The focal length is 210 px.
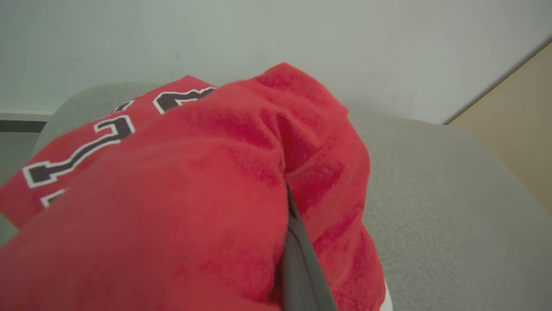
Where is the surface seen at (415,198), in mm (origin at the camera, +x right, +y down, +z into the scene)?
(164, 30, 243)

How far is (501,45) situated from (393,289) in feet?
2.286

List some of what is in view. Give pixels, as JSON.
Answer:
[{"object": "jersey", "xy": [86, 147]}]

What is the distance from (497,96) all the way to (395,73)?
1.291 ft

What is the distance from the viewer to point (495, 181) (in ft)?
1.139

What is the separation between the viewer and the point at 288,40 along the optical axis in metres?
0.428

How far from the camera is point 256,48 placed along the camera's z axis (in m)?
0.428

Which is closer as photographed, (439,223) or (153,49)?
(439,223)

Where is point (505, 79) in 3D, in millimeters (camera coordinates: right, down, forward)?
(665, -268, 571)

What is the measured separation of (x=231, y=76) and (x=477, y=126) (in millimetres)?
842

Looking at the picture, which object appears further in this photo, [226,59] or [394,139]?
[226,59]

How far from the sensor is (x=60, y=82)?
392 millimetres

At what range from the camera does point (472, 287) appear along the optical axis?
0.190 meters

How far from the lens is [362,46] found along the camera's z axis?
0.461 m

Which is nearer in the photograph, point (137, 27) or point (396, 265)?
point (396, 265)

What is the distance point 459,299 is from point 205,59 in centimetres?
52.3

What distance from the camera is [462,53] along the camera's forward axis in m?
0.497

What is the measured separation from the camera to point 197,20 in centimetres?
36.6
